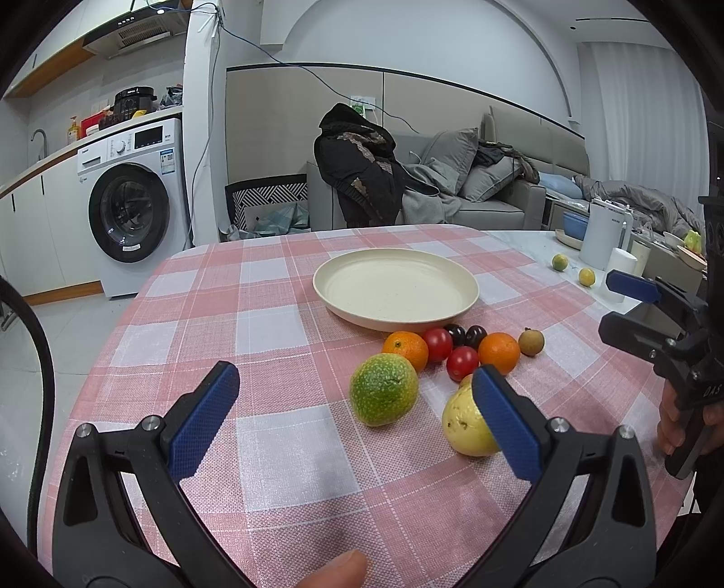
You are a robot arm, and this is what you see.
Pixel [440, 440] is how far from the camera? (Unit: centimetres) Number only. 17
What's the distance from my viewpoint to pixel [405, 234]? (Unit: centimetres) Number only. 57
Farther one, pixel [475, 201] or pixel [345, 408]? pixel [475, 201]
What distance separates pixel [160, 339] from the camera? (Unit: centimetres) Number only. 26
Given 10 centimetres, is pixel [193, 386] nearer the camera than that? nope
